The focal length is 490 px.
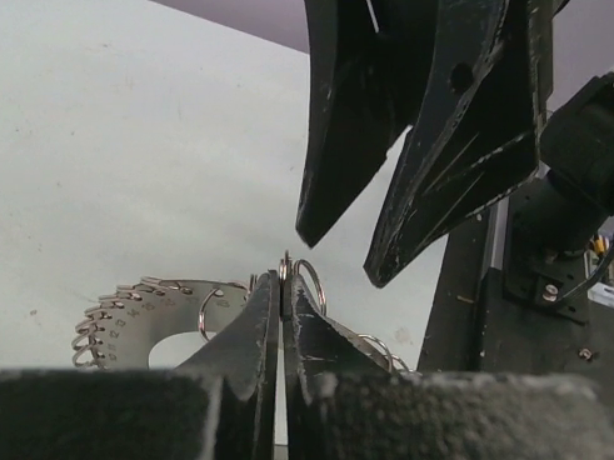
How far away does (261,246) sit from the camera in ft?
1.323

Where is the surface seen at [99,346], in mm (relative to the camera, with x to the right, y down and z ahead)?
(-82, 46, 189)

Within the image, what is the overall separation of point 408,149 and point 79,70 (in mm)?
505

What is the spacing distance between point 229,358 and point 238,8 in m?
0.791

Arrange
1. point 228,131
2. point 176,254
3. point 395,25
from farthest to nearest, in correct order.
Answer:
point 228,131 → point 176,254 → point 395,25

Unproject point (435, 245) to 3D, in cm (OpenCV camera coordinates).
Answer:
(11.9, 1.4, 45.6)

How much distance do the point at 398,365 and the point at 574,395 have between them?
329 millimetres

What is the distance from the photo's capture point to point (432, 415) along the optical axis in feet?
0.110

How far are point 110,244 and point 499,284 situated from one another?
32.2 cm

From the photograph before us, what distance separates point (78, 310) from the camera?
0.324 metres

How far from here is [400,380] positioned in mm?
35

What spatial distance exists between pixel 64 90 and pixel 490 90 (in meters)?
0.481

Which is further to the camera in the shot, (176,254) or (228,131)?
(228,131)

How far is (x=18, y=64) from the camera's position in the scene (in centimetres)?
53.2

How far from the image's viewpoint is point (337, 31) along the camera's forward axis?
0.612ft

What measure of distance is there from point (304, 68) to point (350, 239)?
327 mm

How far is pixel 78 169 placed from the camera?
16.82 inches

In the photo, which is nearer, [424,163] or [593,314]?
[424,163]

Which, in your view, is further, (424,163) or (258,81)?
(258,81)

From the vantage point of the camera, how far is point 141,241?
38.1cm

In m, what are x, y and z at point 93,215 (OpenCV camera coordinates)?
(-0.174, -0.012, 0.390)

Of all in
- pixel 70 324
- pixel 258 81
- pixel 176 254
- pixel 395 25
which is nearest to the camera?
pixel 395 25

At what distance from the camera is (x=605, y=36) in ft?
2.079
